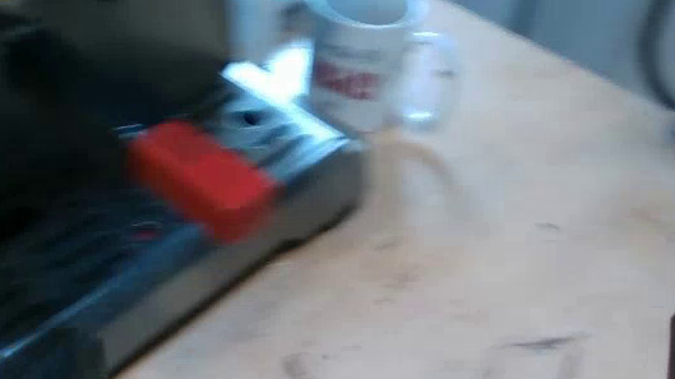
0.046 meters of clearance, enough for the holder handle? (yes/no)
yes
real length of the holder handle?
about 0.051 meters
